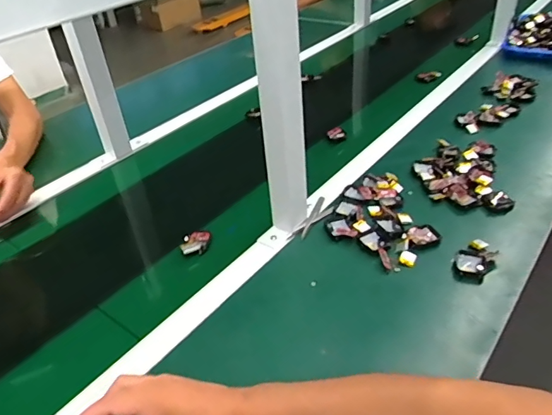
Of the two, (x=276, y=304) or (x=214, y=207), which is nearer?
(x=276, y=304)

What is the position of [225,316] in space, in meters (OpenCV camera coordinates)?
(-0.063, 0.136, 0.578)

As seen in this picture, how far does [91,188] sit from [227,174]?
1.559ft

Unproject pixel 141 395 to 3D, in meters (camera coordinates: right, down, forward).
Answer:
(-0.114, 0.160, 0.393)

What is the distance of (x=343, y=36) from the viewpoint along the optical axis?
1.438 m

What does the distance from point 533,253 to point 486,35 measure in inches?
29.29

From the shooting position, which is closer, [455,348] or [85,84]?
[455,348]

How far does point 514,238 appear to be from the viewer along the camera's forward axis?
24.54 inches

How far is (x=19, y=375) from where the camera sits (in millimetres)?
1038

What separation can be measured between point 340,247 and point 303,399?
0.273 meters

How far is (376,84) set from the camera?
1478 mm

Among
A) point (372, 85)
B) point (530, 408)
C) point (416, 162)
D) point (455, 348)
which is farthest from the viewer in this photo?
point (372, 85)

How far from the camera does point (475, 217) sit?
0.682 meters

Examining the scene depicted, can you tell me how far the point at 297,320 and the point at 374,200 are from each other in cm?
24.2

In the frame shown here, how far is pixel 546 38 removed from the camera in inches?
41.41

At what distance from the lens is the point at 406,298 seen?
0.556 m

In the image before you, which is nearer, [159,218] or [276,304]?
[276,304]

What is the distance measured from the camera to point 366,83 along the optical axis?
148.7cm

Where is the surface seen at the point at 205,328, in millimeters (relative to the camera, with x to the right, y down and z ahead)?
(-87, 150, 571)

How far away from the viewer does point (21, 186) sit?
74.8 cm

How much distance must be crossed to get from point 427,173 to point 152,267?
24.72 inches

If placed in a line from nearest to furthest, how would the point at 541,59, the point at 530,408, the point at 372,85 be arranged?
the point at 530,408
the point at 541,59
the point at 372,85

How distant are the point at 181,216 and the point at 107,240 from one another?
1.559ft
